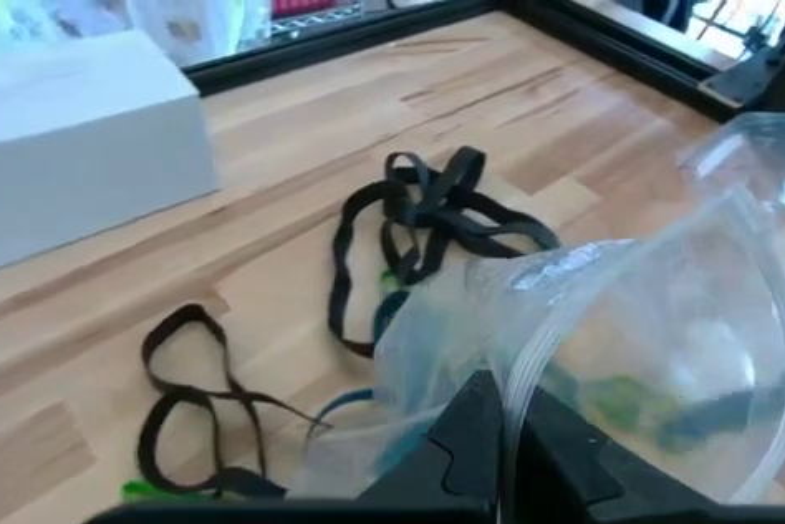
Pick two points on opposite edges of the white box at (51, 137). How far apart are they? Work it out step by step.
Actual size ~ 13.3 cm
Edge pixels: (36, 49), (69, 240)
Apparent size = sqrt((69 - 36)**2 + (240 - 49)**2) = 194 px
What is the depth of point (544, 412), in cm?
8.3
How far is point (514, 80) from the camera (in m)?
0.60
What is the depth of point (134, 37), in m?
0.39
